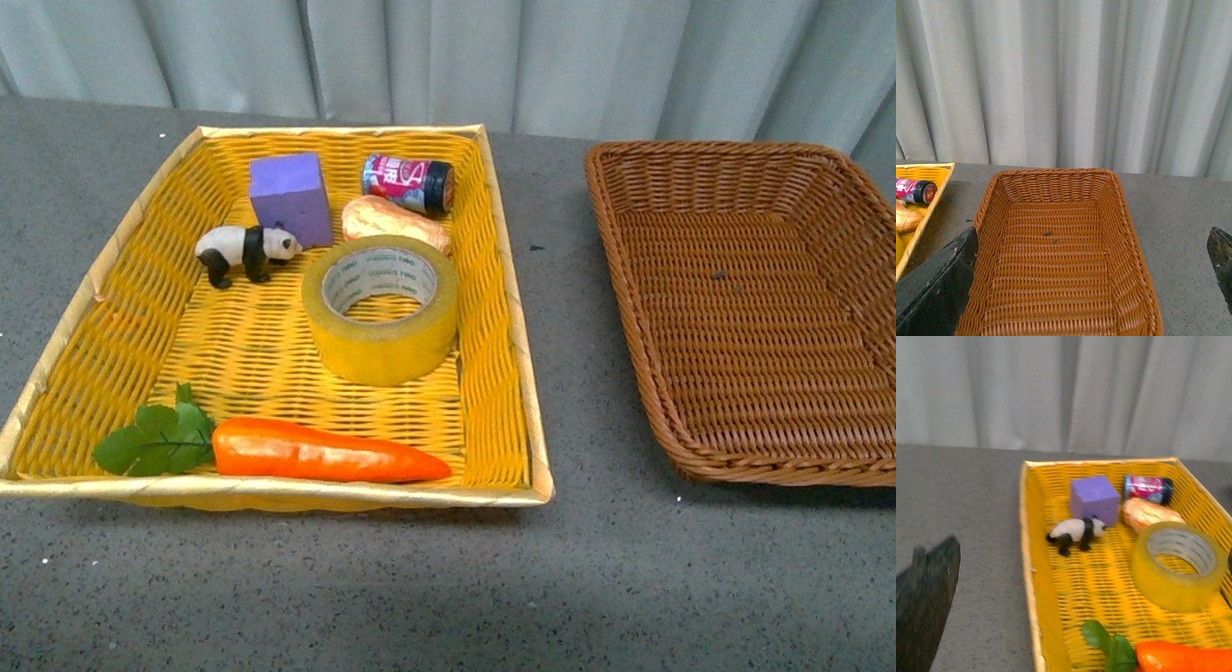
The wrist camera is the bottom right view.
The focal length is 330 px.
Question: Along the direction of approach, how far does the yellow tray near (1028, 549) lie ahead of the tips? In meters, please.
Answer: About 0.208 m.

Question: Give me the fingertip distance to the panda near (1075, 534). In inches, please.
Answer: About 13.9 in.

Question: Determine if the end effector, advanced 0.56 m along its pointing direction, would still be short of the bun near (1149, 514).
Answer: No.

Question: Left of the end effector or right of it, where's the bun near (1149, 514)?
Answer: Right.

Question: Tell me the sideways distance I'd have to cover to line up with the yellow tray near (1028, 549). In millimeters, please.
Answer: 49 mm left.

